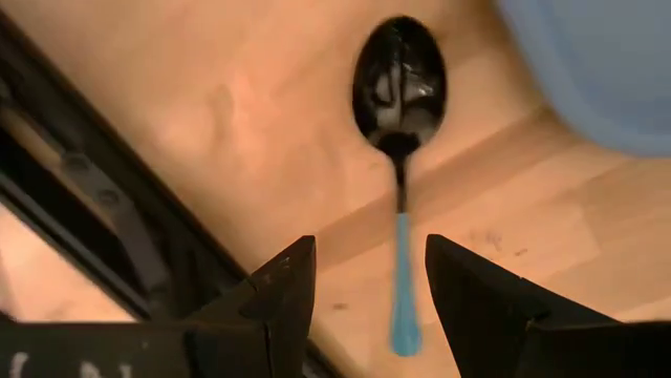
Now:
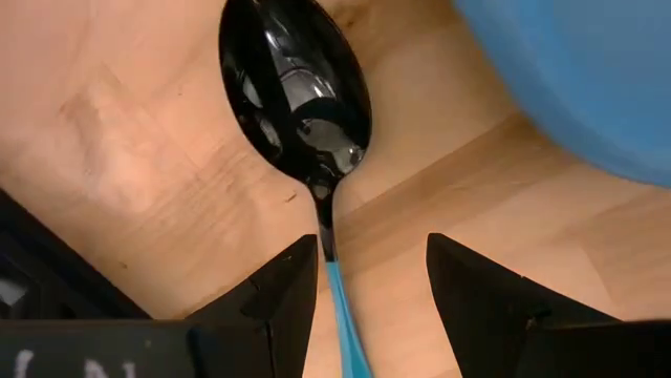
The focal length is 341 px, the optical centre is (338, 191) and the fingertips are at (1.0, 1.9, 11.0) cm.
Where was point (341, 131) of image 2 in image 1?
[430, 118]
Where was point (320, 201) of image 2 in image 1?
[399, 166]
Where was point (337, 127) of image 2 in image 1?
[429, 115]
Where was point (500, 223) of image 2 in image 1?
[522, 186]
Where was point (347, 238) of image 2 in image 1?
[412, 196]
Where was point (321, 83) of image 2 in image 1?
[426, 87]
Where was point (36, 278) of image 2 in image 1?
[167, 228]
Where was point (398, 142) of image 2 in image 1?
[458, 124]
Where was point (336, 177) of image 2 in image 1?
[413, 149]
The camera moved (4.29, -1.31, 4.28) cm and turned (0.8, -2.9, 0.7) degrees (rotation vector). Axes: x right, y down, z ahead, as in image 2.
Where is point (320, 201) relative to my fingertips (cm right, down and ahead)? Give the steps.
Match in image 1: (399, 166)
Lens distortion: small
With the camera's turn undone = (399, 166) rotated by (-0.8, 2.9, -0.7) degrees = (417, 170)
Parallax in x = 417 − 320 = 97 px
Pixels from centre = 417 − 338 = 79 px
Depth = (focal length × move right − pixels from centre × move ahead) ÷ parallax = (341 × 4.29 − 79 × 4.28) ÷ 97 = (1462.89 − 338.12) ÷ 97 = 1124.77 ÷ 97 = 11.6 cm
Right of the camera = (x − centre x) × depth ÷ focal length = (320 − 338) × 11.6 ÷ 341 = -0.6 cm
Down from the camera = (y − centre y) × depth ÷ focal length = (201 − 191) × 11.6 ÷ 341 = 0.3 cm
From the fingertips = (right, down, depth) − fingertips = (-0.6, 0.3, 11.6) − (1.0, 1.9, 11.0) = (-1.6, -1.6, 0.6) cm
Between the fingers? maybe
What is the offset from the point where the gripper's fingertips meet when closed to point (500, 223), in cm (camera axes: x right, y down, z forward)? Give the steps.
Match in image 1: (522, 186)
Lens distortion: small
With the camera's turn undone = (522, 186) rotated by (-0.8, 2.9, -0.7) degrees = (545, 188)
Parallax in x = 545 − 500 = 45 px
Pixels from centre = 545 − 338 = 207 px
Depth = (focal length × move right − pixels from centre × move ahead) ÷ parallax = (341 × 4.29 − 207 × 4.28) ÷ 45 = (1462.89 − 885.96) ÷ 45 = 576.93 ÷ 45 = 12.8 cm
Right of the camera = (x − centre x) × depth ÷ focal length = (500 − 338) × 12.8 ÷ 341 = 6.1 cm
Down from the camera = (y − centre y) × depth ÷ focal length = (223 − 191) × 12.8 ÷ 341 = 1.2 cm
From the fingertips = (right, down, depth) − fingertips = (6.1, 1.2, 12.8) − (1.0, 1.9, 11.0) = (5.1, -0.7, 1.8) cm
Between the fingers? no
